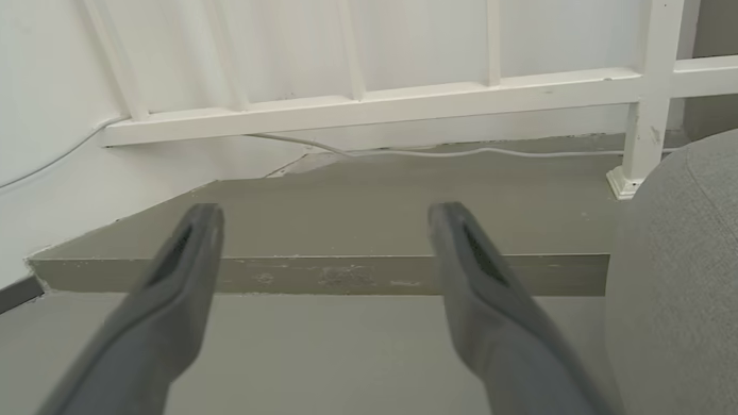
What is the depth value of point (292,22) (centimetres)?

92.8

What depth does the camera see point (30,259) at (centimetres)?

85.8

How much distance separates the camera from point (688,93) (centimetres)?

69.7

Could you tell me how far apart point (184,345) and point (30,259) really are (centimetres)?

95.8

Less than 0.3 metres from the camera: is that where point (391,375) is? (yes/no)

No

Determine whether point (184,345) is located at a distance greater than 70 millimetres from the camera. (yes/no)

Yes

